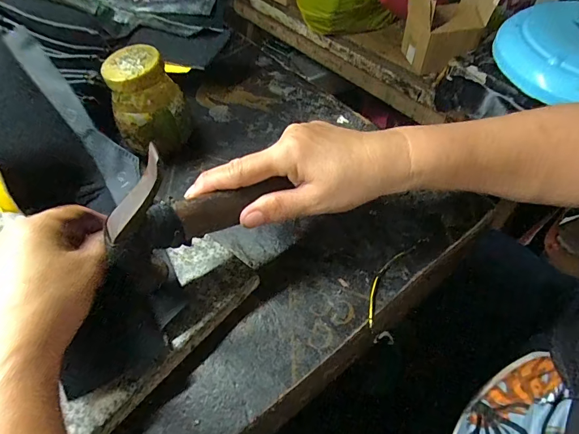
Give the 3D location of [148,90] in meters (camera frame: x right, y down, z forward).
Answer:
(-0.130, -0.116, 0.347)

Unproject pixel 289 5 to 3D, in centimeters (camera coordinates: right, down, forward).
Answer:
(0.1, -67.2, 119.1)

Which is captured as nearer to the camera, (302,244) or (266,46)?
(302,244)

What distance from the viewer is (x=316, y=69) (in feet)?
3.98

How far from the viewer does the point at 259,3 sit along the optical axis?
1.27 metres

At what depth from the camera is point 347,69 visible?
1069 mm

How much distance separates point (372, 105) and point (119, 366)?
46.11 inches

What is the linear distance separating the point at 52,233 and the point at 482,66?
0.66m

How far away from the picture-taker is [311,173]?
10.03 inches

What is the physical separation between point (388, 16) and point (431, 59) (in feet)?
0.60

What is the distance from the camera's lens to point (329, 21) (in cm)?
101.2

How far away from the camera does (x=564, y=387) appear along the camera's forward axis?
0.981 ft

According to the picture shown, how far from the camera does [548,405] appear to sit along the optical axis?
0.28m

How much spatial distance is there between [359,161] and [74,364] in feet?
0.75

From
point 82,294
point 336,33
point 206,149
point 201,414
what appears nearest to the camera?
point 82,294

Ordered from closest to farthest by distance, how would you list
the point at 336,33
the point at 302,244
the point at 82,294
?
the point at 82,294 < the point at 302,244 < the point at 336,33

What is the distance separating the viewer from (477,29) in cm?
84.8

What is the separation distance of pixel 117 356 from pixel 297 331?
124 millimetres

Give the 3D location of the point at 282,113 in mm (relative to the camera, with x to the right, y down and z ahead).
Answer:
(-8, -121, 438)

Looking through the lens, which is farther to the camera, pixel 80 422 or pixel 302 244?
pixel 302 244

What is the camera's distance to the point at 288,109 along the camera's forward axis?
0.44 metres

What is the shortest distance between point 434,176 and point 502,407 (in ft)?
0.66

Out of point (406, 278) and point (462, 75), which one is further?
point (462, 75)
